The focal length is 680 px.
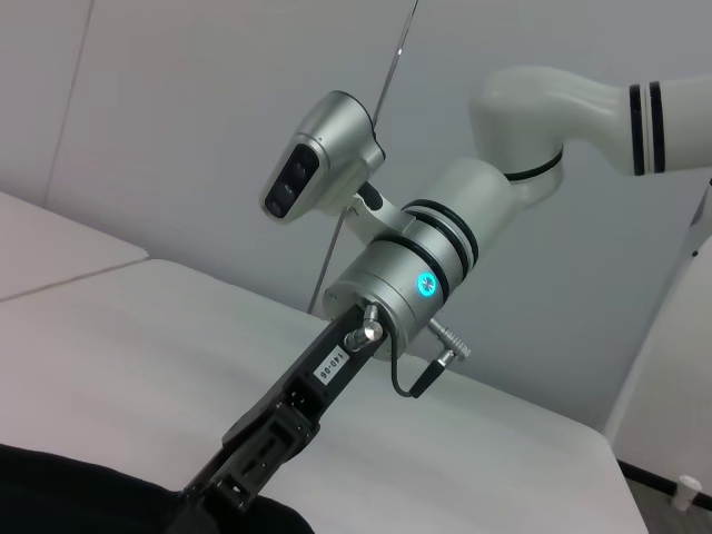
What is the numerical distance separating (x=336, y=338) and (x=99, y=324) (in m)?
0.323

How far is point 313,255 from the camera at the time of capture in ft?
2.840

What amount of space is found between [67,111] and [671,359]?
7.607 ft

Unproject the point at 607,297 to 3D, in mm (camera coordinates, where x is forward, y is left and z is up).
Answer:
(812, -309, -32)

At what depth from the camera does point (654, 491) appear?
271.1 centimetres

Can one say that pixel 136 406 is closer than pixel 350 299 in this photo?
No

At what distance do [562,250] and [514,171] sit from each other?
1.150 feet

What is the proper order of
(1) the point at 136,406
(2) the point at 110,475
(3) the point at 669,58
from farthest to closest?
1. (3) the point at 669,58
2. (1) the point at 136,406
3. (2) the point at 110,475

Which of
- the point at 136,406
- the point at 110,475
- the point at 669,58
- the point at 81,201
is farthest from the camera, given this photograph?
the point at 81,201

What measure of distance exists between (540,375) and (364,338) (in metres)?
0.532

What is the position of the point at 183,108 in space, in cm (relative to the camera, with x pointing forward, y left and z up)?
(85.2, 20.7, 20.4)

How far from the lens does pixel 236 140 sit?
0.850 meters

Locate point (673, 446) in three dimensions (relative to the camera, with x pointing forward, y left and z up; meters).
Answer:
(2.615, -1.241, -0.672)

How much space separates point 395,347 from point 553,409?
523 mm

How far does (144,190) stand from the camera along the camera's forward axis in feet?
2.910

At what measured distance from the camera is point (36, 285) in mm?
648

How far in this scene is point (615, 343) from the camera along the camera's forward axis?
0.822 m

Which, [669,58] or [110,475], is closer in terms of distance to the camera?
[110,475]

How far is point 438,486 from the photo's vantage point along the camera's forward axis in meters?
0.534

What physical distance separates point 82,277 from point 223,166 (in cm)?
23.5

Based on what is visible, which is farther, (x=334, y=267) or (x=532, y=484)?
(x=334, y=267)

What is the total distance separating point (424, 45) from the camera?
78.2cm

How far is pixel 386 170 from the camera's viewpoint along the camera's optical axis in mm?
822
